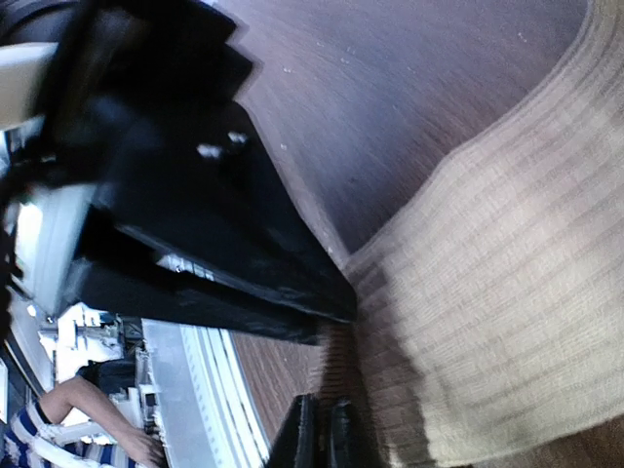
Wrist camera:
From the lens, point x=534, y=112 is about 68 mm away.
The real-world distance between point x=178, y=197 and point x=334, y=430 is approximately 64 mm.
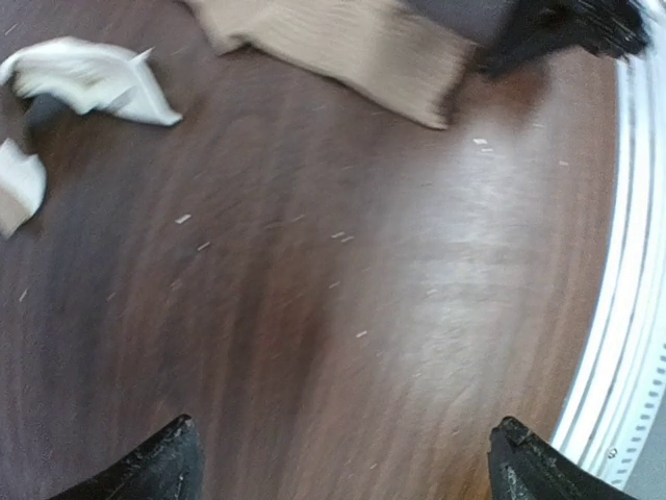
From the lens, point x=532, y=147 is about 210 mm away.
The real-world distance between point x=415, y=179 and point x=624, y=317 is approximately 204 mm.
